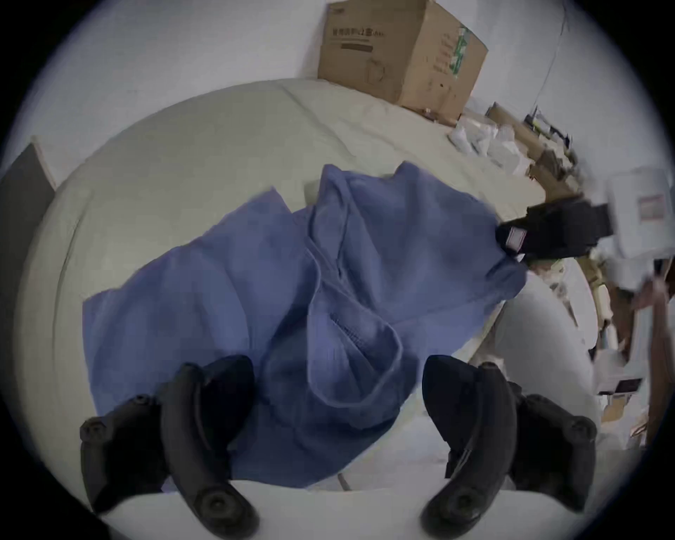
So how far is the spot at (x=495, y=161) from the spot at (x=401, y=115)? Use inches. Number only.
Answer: 13.6
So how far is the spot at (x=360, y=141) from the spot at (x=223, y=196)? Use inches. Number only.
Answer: 8.9
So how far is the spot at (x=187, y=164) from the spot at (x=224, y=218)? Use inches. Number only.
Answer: 6.1
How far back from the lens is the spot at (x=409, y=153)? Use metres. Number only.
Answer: 0.285
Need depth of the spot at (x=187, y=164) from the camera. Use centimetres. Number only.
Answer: 20.1
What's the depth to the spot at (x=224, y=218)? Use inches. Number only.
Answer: 6.1
